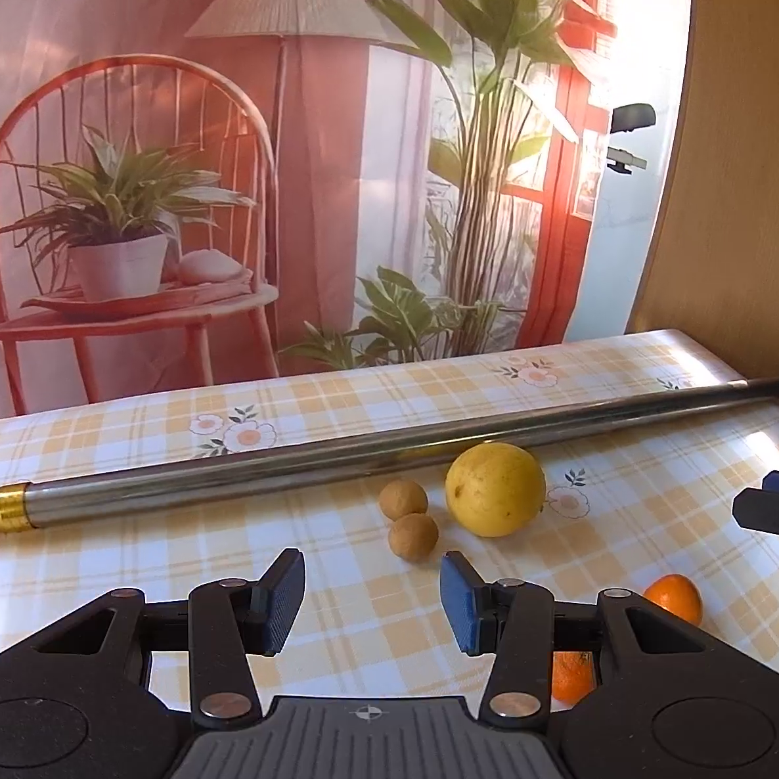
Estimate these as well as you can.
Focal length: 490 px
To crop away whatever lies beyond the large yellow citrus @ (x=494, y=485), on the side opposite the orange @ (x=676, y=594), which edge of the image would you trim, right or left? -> Left.
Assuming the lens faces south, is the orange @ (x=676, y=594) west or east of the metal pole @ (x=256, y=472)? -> West.
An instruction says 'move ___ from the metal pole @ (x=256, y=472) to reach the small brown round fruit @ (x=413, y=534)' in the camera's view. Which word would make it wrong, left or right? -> Left.
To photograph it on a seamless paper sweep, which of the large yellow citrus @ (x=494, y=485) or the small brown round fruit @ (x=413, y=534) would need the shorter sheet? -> The small brown round fruit.
